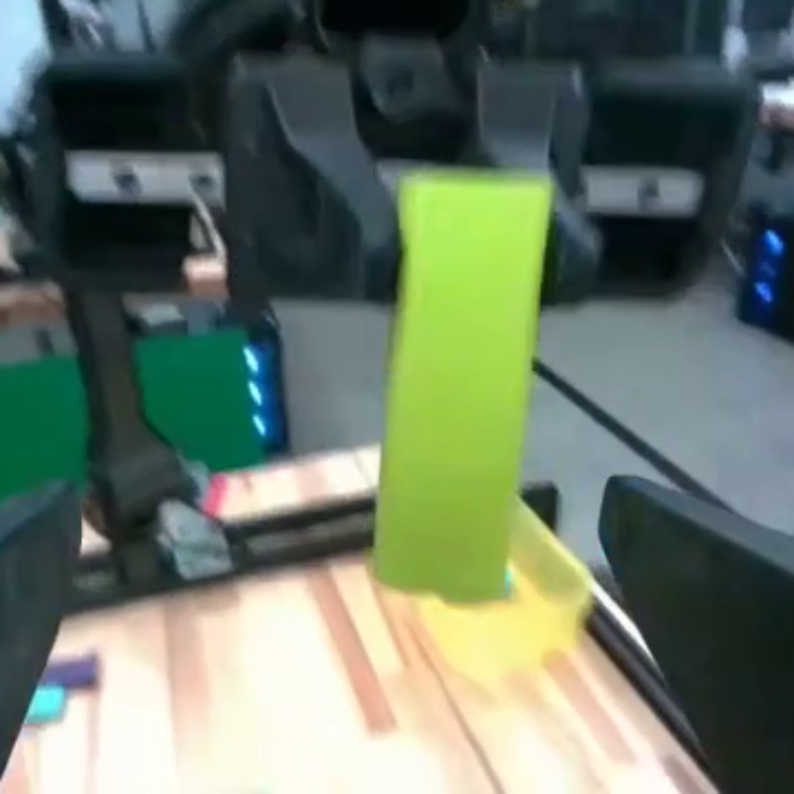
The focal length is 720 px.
need width of the yellow-green block near (473,210)
[centimetres]
Answer:
Best guess: 2.4 cm.
Give the true size of the yellow-green block near (473,210) along its longest axis. [centimetres]
Answer:
close to 7.4 cm
